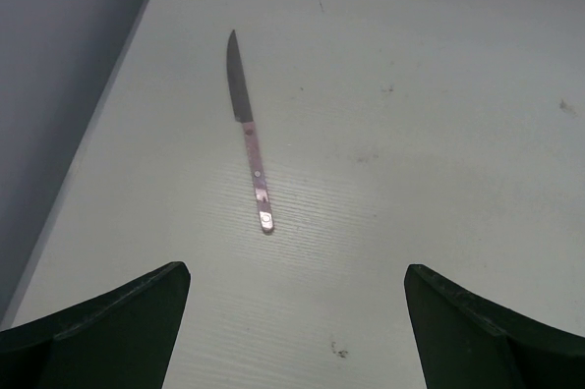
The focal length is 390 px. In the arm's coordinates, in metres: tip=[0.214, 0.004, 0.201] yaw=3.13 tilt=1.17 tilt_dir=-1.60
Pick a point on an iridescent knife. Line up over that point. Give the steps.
Iridescent knife: at (239, 93)
Where the gripper would land: (293, 311)
Error right in the picture ≈ -0.061 m
Error up in the picture ≈ 0.220 m
Picture right, in the arm's axes = (cos(yaw), sin(yaw)) = (cos(3.13), sin(3.13)) = (-1.000, 0.012)
Picture up, in the arm's axes = (-sin(yaw), cos(yaw)) = (-0.012, -1.000)
Move = error right · picture right + error up · picture up = -0.061 · (-1.000, 0.012) + 0.220 · (-0.012, -1.000) = (0.058, -0.221) m
Goal = tip + move = (0.214, 0.004) + (0.058, -0.221) = (0.272, -0.217) m
Distance to move = √(0.058² + (-0.221)²) = 0.228 m
Lined up to begin with (within 0.02 m)? 0.228 ≥ 0.02, so no
